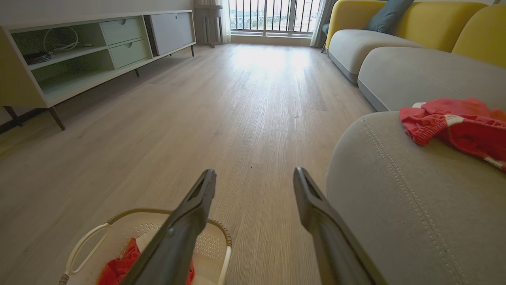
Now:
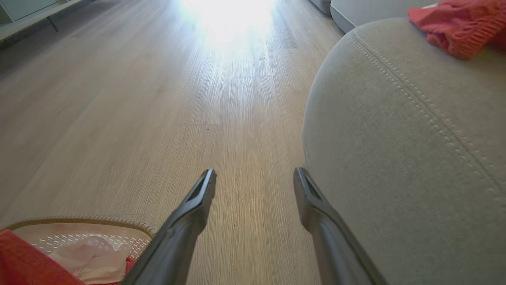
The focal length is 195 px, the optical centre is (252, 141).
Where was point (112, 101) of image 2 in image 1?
[180, 136]
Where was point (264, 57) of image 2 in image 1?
[298, 116]
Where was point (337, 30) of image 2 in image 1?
[362, 97]
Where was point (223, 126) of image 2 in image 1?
[263, 167]
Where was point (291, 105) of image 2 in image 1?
[318, 157]
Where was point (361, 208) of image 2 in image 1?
[361, 226]
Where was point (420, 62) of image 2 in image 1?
[396, 145]
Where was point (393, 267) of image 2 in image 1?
[376, 257]
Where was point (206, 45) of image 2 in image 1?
[252, 101]
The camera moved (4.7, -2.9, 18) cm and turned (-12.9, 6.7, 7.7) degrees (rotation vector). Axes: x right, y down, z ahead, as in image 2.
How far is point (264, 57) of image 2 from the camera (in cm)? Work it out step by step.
In image 1: (298, 116)
Lens distortion: small
Corrected for the turn = (298, 116) rotated by (12.9, -6.7, -7.7) degrees = (270, 66)
Disparity in y = 66 - 57 = 9 px, too small to triangulate
Depth ~ 96.9 cm
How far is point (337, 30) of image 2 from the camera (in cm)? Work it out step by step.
In image 1: (362, 97)
Lens distortion: small
Corrected for the turn = (362, 97) rotated by (12.9, -6.7, -7.7) degrees = (332, 38)
Disparity in y = 38 - 30 = 8 px, too small to triangulate
Depth ~ 121.0 cm
